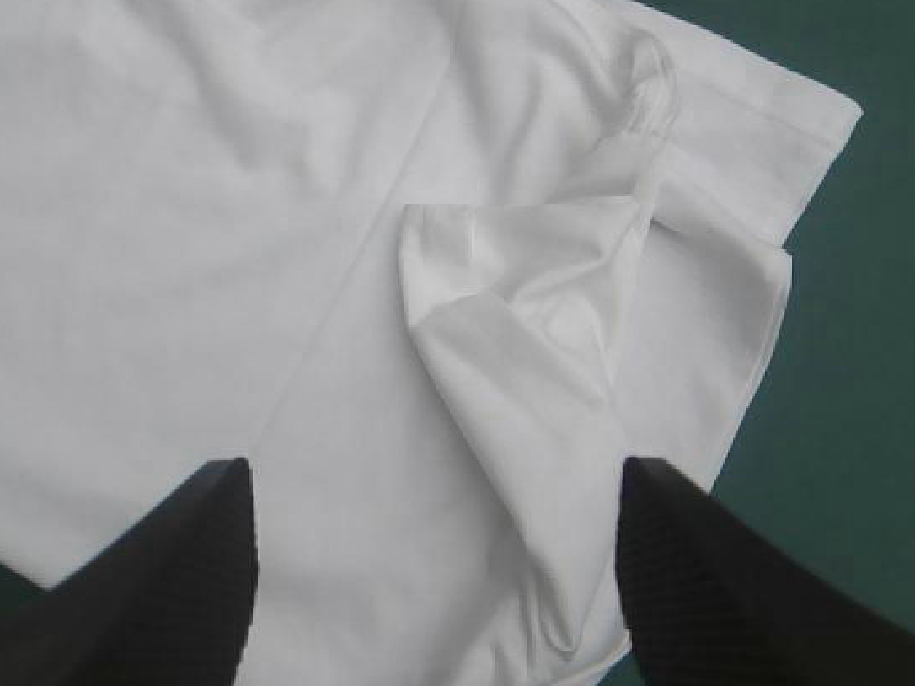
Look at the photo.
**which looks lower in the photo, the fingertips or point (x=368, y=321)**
the fingertips

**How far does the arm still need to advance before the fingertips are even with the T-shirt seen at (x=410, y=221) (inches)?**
9

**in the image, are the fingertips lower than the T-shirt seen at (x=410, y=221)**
yes

